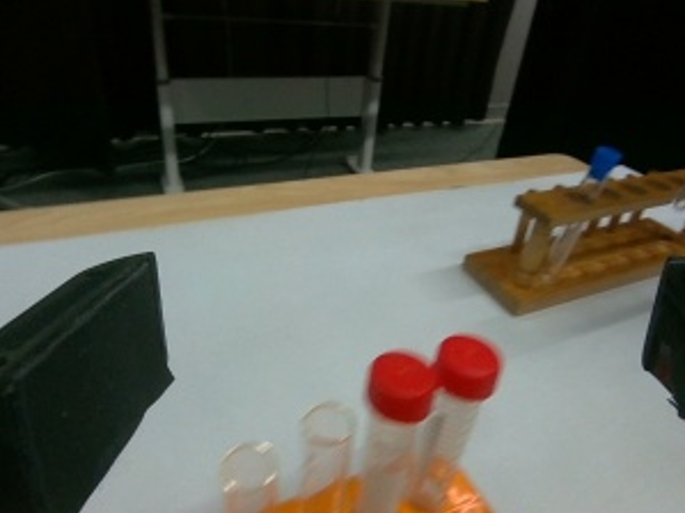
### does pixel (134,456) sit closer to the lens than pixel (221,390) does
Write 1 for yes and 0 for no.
1

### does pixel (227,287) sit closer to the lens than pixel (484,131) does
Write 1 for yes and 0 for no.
1

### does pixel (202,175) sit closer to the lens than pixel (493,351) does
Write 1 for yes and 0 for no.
0

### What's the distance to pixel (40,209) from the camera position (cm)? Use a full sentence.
The camera sees pixel (40,209) at a depth of 46.9 centimeters.

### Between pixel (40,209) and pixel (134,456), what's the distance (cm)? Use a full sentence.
Between pixel (40,209) and pixel (134,456), the distance is 32.0 centimeters.

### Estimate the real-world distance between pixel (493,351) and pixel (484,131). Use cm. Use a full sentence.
The segment joining pixel (493,351) and pixel (484,131) has a length of 272.8 centimeters.

